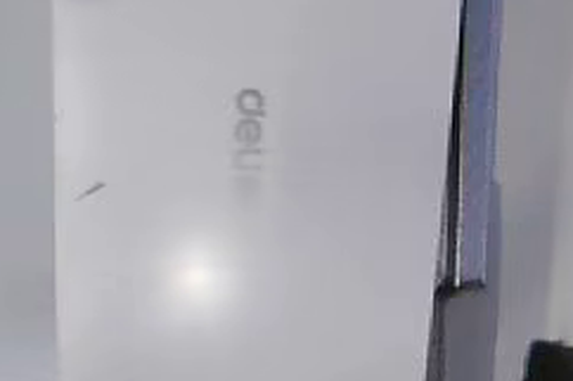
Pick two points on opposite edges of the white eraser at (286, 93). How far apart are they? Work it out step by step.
Actual size ≈ 6.0 cm
Opposite edges: (55, 81), (453, 103)
Size in pixels = √((453 − 55)² + (103 − 81)²) = 399 px
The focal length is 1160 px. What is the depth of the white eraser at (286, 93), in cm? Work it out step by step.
Distance from the camera = focal length × actual size / size in pixels = 1160 × 6.0 / 399 = 17.4 cm
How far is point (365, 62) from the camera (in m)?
0.174
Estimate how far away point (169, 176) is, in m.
0.180
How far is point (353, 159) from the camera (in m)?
0.178
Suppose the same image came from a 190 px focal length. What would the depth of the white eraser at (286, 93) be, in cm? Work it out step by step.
Distance from the camera = focal length × actual size / size in pixels = 190 × 6.0 / 399 = 2.9 cm
